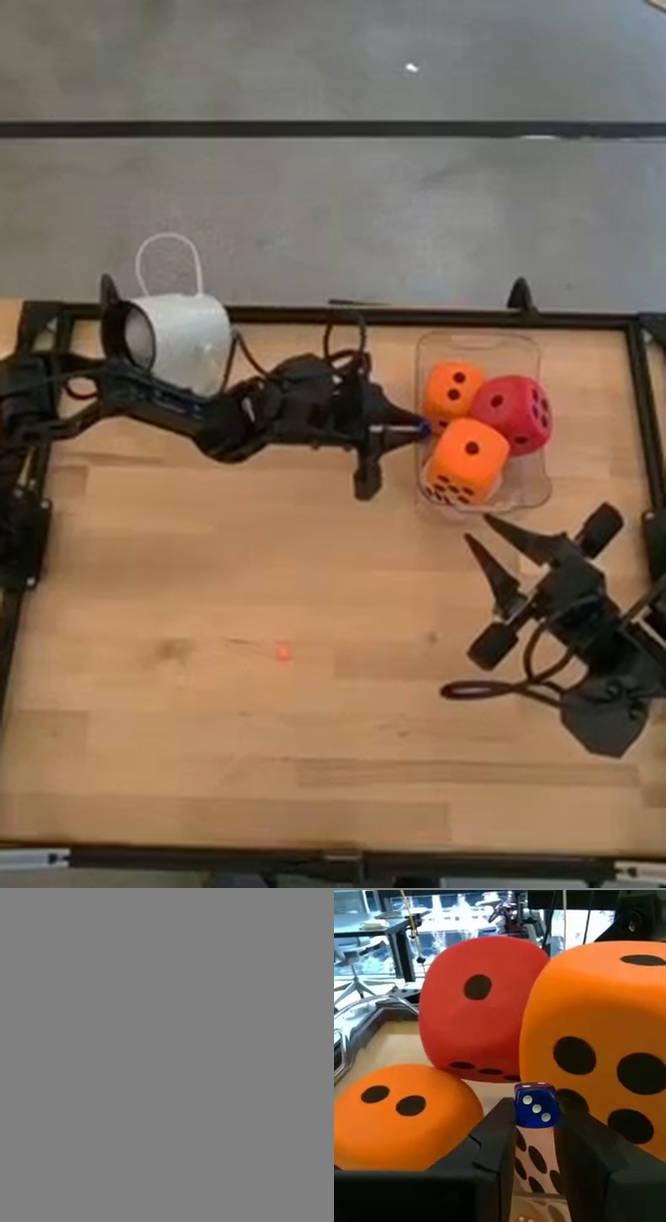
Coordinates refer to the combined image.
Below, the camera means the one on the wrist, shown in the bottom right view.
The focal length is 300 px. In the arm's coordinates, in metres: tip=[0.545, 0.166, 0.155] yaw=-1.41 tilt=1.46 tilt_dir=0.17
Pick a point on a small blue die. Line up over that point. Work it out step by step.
Small blue die: pixel (535, 1107)
Where the gripper would land: (529, 1111)
Offset right in the picture ~ 0.001 m
Offset up in the picture ~ -0.005 m
Picture right, in the arm's axes = (cos(yaw), sin(yaw)) = (cos(-1.41), sin(-1.41)) = (0.160, -0.987)
Picture up, in the arm's axes = (-sin(yaw), cos(yaw)) = (0.987, 0.160)
Move = offset right * picture right + offset up * picture up = 0.001 * (0.160, -0.987) + (-0.005) * (0.987, 0.160) = (-0.005, -0.002) m
New position = tip + move = (0.545, 0.166) + (-0.005, -0.002) = (0.540, 0.164) m
Length of the move = sqrt((-0.005)**2 + (-0.002)**2) = 0.005 m
Lined up to begin with (within 0.02 m)? 0.005 < 0.02, so yes
